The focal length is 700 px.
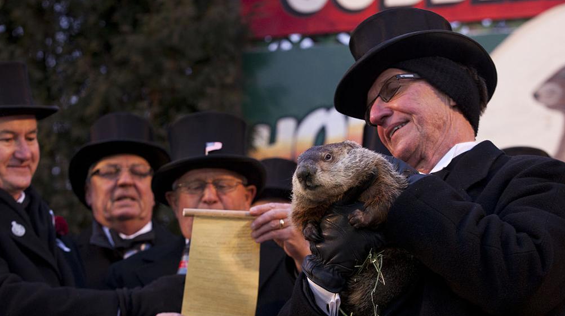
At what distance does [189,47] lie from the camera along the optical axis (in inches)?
330

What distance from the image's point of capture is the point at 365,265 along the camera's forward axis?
224 centimetres

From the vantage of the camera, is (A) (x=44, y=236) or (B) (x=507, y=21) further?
(B) (x=507, y=21)

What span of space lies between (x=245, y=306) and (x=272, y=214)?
50 cm

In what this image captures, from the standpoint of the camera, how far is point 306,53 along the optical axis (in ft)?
28.6

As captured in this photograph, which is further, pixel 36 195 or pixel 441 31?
pixel 36 195

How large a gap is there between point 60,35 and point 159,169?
17.8 feet

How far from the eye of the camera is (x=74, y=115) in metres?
8.55

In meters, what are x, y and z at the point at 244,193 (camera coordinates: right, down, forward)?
(-0.24, 0.23, 4.46)

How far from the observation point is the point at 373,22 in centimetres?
287

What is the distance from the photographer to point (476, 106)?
8.84ft

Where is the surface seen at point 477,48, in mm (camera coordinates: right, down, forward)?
(734, -413, 2679)

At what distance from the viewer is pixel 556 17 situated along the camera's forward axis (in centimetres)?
827

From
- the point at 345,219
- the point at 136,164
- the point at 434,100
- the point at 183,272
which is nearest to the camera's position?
the point at 345,219

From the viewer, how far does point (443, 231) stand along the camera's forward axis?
1995mm

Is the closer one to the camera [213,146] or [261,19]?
[213,146]

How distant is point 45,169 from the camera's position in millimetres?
8378

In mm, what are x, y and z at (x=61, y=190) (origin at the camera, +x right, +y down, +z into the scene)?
(-2652, 385, 8389)

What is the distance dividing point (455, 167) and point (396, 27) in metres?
0.68

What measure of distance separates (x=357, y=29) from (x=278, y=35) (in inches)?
239

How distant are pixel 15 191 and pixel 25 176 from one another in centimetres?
11

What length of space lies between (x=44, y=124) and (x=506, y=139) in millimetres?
5513

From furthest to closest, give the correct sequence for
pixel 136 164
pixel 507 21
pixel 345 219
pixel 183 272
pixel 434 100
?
1. pixel 507 21
2. pixel 136 164
3. pixel 183 272
4. pixel 434 100
5. pixel 345 219
